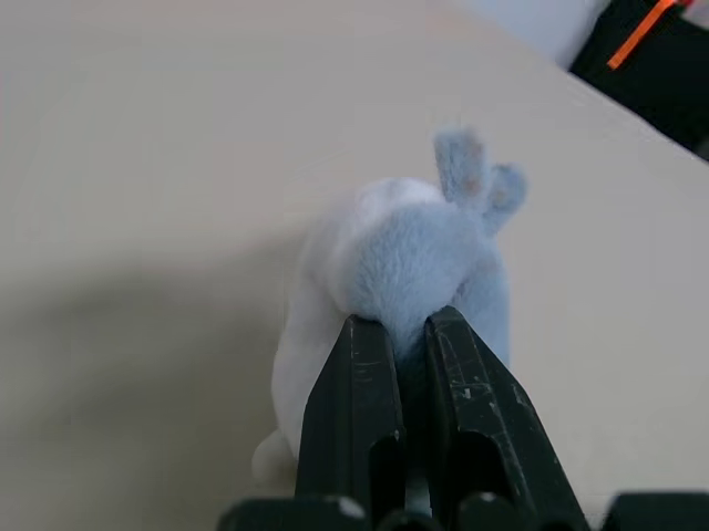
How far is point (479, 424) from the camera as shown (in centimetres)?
6.1

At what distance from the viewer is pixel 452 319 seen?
0.08 metres

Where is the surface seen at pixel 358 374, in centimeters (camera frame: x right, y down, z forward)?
(0.1, 1.7, 7.0)

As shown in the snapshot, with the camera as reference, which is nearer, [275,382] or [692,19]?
[275,382]

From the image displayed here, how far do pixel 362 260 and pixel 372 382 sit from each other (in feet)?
0.09

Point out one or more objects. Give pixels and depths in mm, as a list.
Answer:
- small grey-blue plush toy (412,253): 85 mm

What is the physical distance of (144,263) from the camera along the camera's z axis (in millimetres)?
179

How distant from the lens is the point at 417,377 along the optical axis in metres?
0.08

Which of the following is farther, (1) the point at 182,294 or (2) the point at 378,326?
(1) the point at 182,294

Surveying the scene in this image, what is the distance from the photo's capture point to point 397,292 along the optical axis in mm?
83

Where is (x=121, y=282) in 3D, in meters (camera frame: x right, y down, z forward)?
(-0.091, 0.006, 0.170)

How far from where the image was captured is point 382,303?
0.08 meters

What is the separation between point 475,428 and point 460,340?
19 millimetres

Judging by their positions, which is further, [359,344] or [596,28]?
[596,28]

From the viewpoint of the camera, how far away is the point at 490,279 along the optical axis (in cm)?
9.6

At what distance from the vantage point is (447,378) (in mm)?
69

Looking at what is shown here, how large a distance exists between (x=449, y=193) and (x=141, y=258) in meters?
0.14

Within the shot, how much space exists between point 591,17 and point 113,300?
3.899 feet
